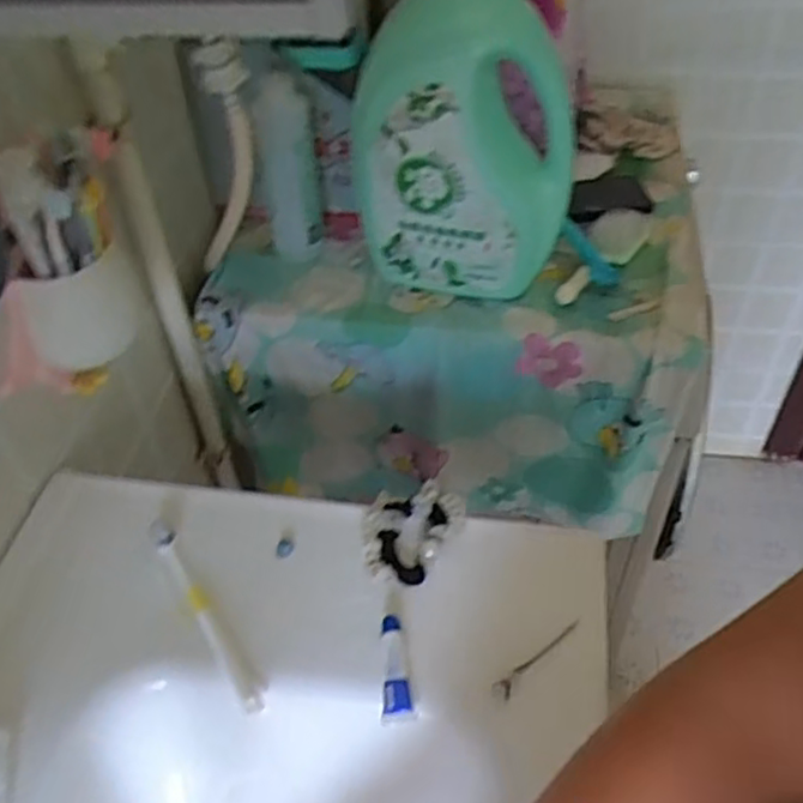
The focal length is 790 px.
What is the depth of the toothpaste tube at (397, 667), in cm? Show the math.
Edges: (394, 614), (396, 719)
True size ≈ 7.5 cm
Apparent size = √((396 - 394)² + (719 - 614)²) = 105 px
Distance = focal length × true size / apparent size = 790 × 7.5 / 105 = 56.4 cm
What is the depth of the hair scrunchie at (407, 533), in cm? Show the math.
Edges: (423, 484), (423, 582)
True size ≈ 7.8 cm
Apparent size = 582 - 484 = 98 px
Distance = focal length × true size / apparent size = 790 × 7.8 / 98 = 62.9 cm
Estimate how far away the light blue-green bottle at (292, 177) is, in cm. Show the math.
Edges: (273, 70), (299, 262)
True size ≈ 22.1 cm
Apparent size = √((299 - 273)² + (262 - 70)²) = 194 px
Distance = focal length × true size / apparent size = 790 × 22.1 / 194 = 90.0 cm
